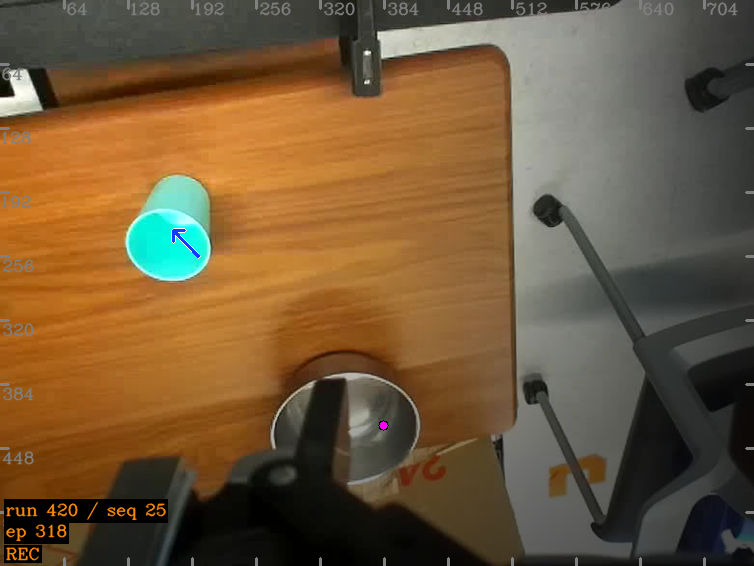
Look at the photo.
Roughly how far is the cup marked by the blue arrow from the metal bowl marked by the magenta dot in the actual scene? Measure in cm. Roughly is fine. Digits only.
26

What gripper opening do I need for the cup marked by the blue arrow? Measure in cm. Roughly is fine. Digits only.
5

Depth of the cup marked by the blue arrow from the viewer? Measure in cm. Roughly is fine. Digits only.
42

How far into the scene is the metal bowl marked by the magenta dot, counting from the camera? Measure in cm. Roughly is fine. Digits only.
61

